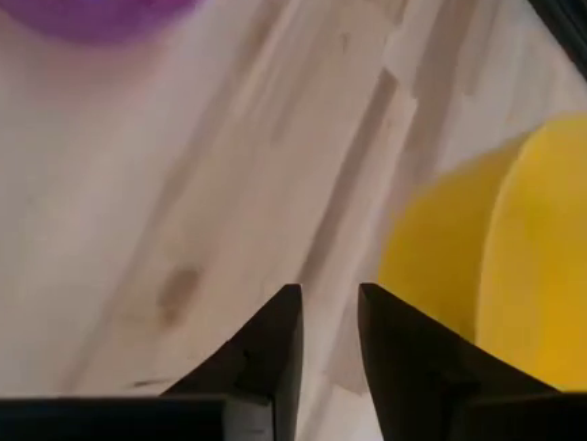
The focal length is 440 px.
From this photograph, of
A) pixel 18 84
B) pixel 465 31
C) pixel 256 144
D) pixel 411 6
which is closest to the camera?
pixel 18 84

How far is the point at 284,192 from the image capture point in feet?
0.94

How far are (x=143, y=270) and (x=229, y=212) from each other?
0.06m

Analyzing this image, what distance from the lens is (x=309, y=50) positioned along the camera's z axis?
1.014 ft

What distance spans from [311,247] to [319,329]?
0.05 metres

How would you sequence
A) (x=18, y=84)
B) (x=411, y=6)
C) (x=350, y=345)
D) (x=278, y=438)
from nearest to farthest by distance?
(x=278, y=438) < (x=18, y=84) < (x=350, y=345) < (x=411, y=6)

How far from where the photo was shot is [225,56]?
0.894 feet

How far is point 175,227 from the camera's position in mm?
244

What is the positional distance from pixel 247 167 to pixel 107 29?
0.343 feet

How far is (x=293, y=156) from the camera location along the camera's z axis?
0.959ft

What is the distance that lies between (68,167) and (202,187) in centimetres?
7.0

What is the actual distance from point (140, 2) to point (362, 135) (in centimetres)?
17.0

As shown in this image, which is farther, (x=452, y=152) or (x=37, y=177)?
(x=452, y=152)

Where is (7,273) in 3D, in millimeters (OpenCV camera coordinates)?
(-130, 24, 199)

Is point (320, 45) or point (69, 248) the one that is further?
point (320, 45)

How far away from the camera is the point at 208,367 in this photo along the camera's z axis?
2.56 inches

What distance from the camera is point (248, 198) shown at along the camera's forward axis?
10.67 inches

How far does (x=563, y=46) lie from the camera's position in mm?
520

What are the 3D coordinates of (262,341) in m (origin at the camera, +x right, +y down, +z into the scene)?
(-0.005, 0.020, 0.073)

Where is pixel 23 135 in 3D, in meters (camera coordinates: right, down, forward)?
(-0.128, -0.040, 0.208)

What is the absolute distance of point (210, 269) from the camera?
9.93 inches

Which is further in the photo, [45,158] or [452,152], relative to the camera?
[452,152]

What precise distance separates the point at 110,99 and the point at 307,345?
0.607ft
